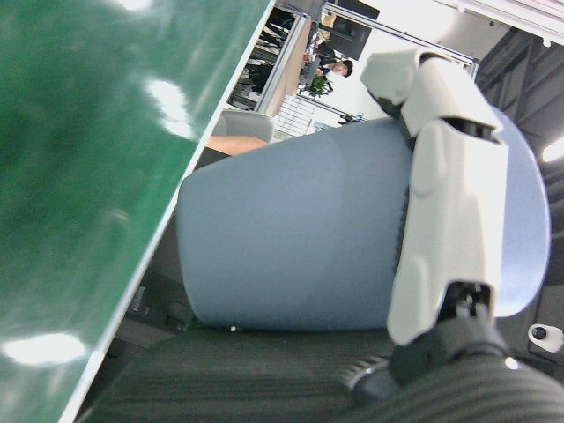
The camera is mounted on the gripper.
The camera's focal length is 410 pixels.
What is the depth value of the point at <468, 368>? Somewhere near 66 millimeters.
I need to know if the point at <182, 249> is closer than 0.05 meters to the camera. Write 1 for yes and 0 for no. 0
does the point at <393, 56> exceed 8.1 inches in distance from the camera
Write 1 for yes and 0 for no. 0
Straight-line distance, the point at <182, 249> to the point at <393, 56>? approx 78 millimeters
